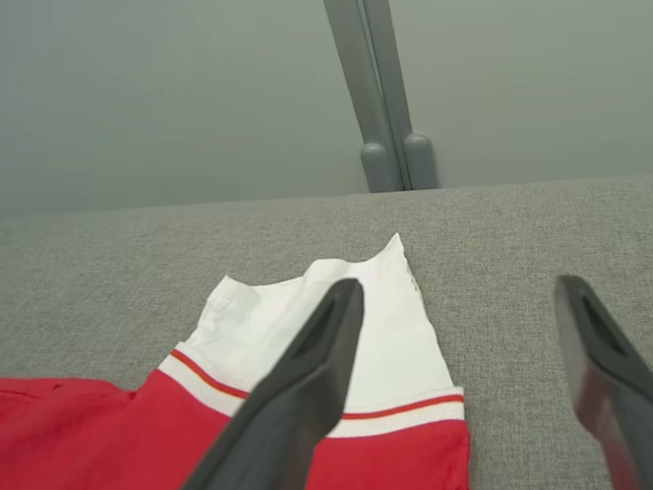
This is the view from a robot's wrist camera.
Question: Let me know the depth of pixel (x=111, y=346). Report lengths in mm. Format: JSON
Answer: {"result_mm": 290}

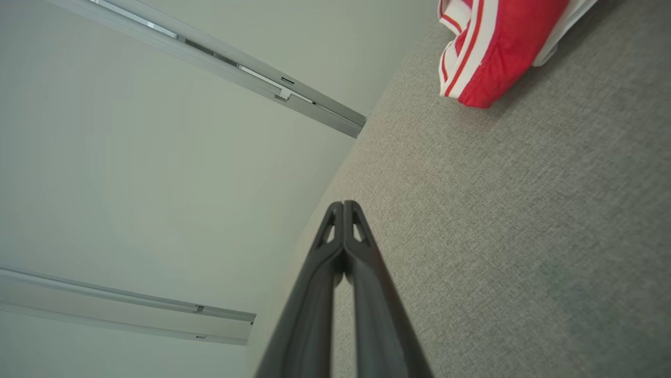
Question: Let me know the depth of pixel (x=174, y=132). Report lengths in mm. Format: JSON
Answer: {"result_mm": 611}

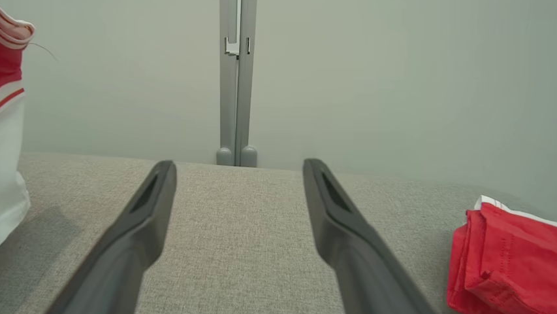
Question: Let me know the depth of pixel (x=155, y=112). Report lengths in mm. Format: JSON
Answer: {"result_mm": 674}

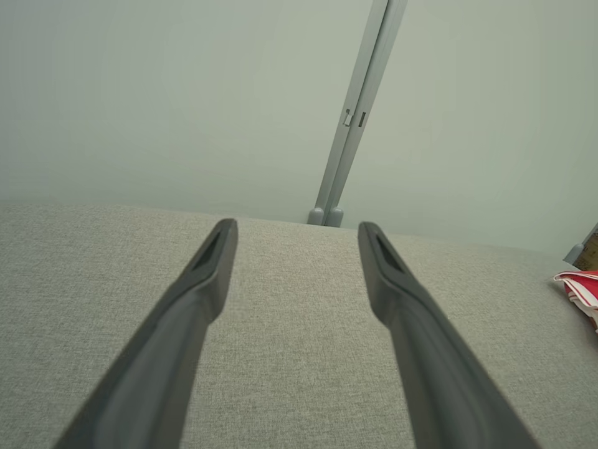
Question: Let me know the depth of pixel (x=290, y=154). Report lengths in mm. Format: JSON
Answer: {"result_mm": 650}

